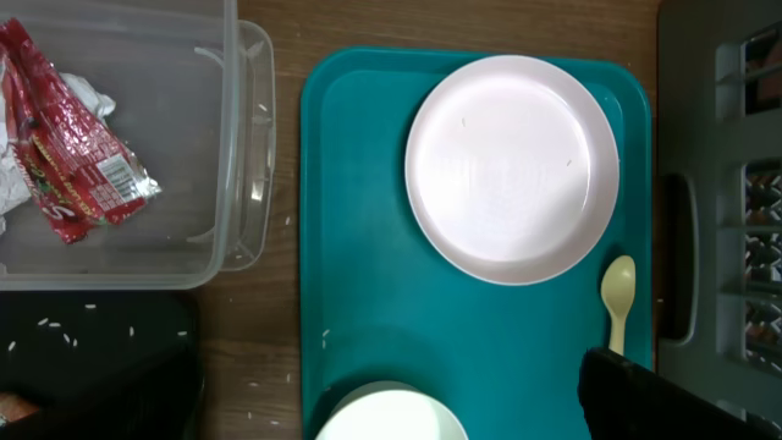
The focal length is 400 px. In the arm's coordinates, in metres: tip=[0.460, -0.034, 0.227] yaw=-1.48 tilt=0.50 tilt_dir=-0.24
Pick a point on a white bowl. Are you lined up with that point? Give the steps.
White bowl: at (511, 160)
Where the gripper would land: (341, 268)
Error right in the picture ≈ 0.143 m
Error up in the picture ≈ 0.090 m
Picture right, in the arm's axes = (cos(yaw), sin(yaw)) = (cos(-1.48), sin(-1.48)) = (0.091, -0.996)
Picture up, in the arm's axes = (-sin(yaw), cos(yaw)) = (0.996, 0.091)
Move = error right * picture right + error up * picture up = 0.143 * (0.091, -0.996) + 0.090 * (0.996, 0.091) = (0.103, -0.134) m
New position = tip + move = (0.460, -0.034) + (0.103, -0.134) = (0.563, -0.168) m
Length of the move = sqrt(0.103^2 + (-0.134)^2) = 0.169 m
Lined up (within 0.02 m)? 0.169 >= 0.02, so no
